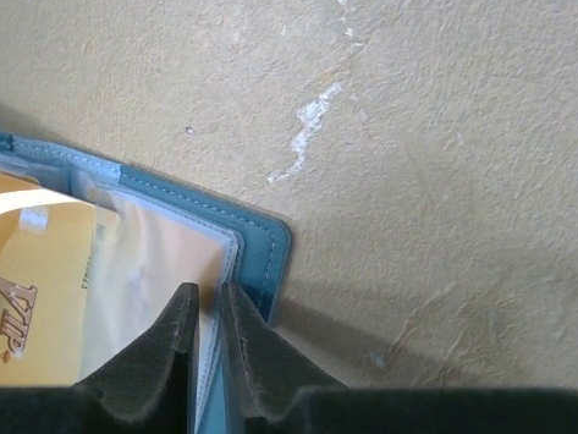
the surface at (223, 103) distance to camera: 0.140 meters.
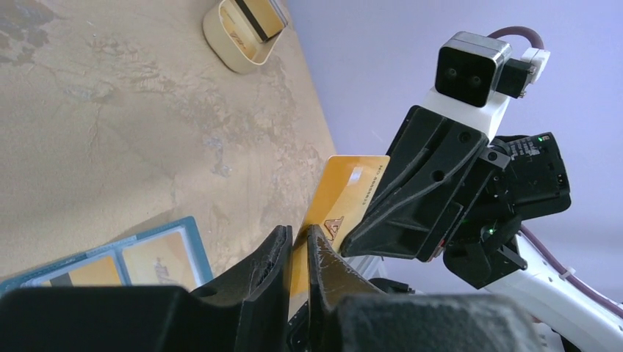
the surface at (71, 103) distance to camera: 0.291 meters.
